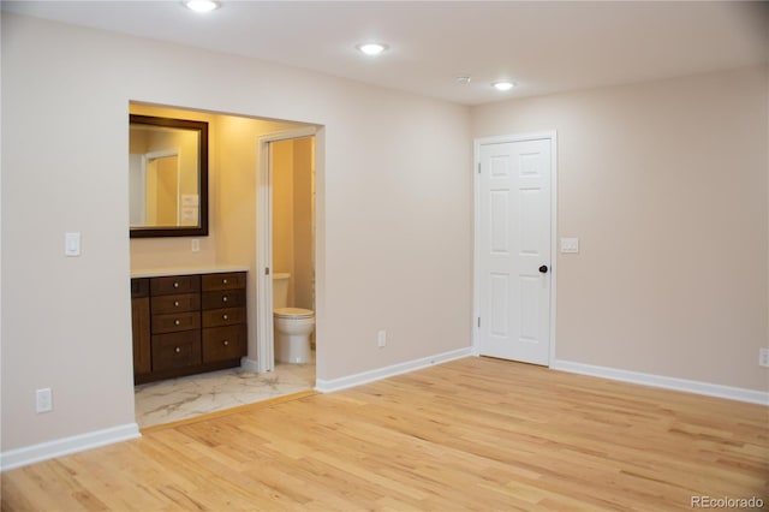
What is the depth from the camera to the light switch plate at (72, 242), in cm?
355.9
